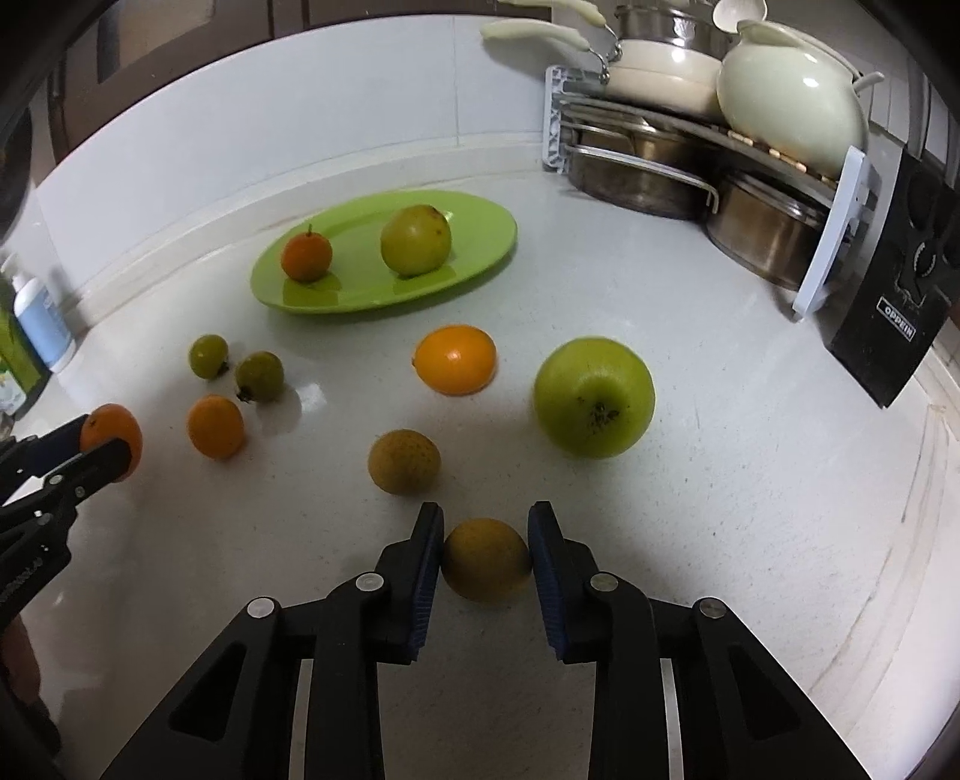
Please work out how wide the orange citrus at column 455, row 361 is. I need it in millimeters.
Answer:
About 38 millimetres
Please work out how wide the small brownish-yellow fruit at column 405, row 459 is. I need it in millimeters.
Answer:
About 28 millimetres
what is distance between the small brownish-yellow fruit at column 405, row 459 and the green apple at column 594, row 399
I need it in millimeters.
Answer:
About 72 millimetres
